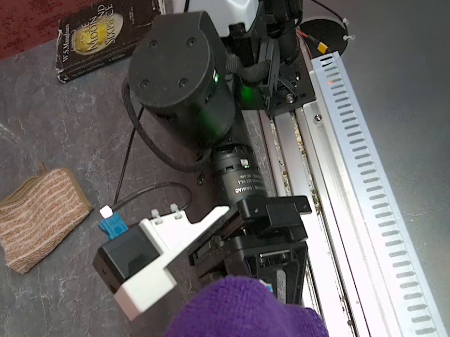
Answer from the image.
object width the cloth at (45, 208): 0.137 m
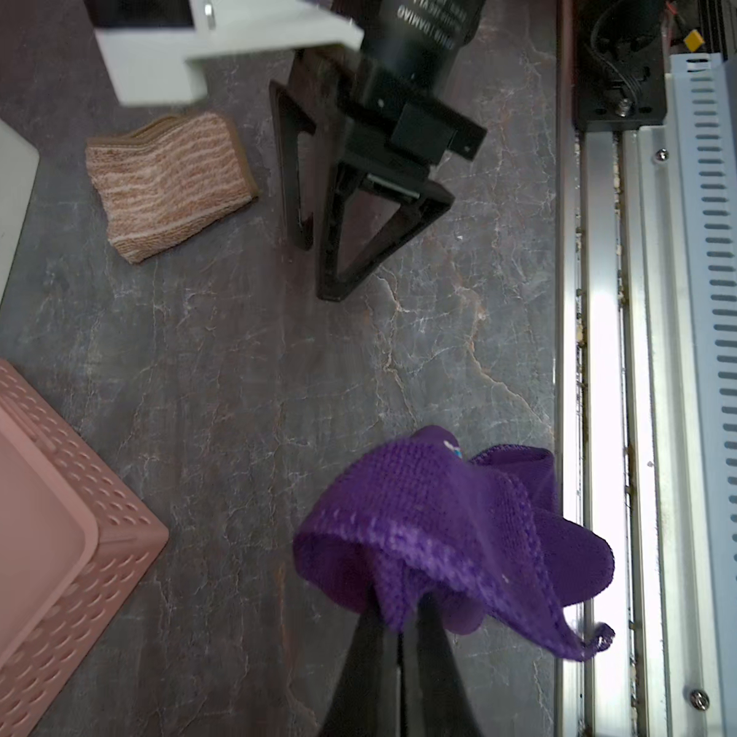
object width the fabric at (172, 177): 0.137 m
